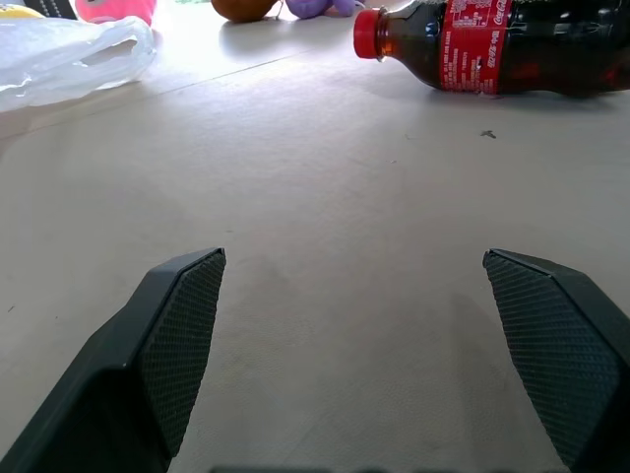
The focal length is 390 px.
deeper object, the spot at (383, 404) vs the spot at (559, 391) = the spot at (383, 404)
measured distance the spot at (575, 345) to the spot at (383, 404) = 4.8 centimeters
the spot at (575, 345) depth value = 6.7 centimeters
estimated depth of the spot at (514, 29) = 19.4 centimeters
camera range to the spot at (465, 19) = 20.1 centimeters
